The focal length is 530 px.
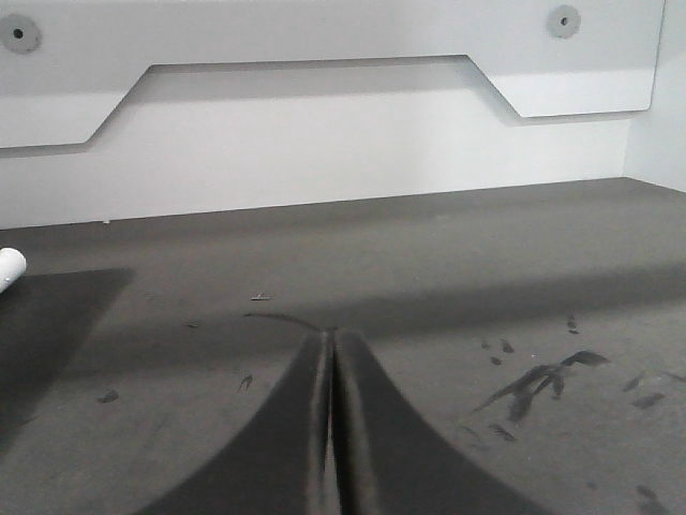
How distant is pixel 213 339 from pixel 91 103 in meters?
0.493

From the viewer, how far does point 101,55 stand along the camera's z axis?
30.35 inches

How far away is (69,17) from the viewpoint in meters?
0.745

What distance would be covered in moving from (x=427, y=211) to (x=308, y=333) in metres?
0.442

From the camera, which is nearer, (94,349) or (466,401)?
(466,401)

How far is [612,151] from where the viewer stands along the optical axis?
104.0cm

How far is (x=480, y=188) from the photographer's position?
100.1cm

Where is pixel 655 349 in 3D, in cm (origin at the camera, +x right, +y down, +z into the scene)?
(26.8, 9.3, 44.2)

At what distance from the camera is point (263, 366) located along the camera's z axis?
433 mm

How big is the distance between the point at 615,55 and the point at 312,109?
0.559 meters

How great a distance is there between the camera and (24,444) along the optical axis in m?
0.345

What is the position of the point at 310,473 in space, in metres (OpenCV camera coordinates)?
(-0.002, 0.030, 0.067)

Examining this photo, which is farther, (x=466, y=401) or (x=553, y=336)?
(x=553, y=336)

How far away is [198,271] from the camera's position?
0.645 m

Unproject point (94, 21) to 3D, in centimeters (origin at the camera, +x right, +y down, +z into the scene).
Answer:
(-33.0, -30.1, 75.4)

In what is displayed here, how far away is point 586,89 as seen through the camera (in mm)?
970

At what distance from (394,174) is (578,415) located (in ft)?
2.094

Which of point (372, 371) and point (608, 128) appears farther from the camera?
point (608, 128)

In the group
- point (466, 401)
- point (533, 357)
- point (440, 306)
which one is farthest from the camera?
point (440, 306)

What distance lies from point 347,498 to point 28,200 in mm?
899

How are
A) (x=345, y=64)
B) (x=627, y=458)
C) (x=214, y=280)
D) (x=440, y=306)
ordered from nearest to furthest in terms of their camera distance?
1. (x=627, y=458)
2. (x=440, y=306)
3. (x=214, y=280)
4. (x=345, y=64)

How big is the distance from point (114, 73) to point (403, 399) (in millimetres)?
815

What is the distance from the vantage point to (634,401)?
37.6 centimetres
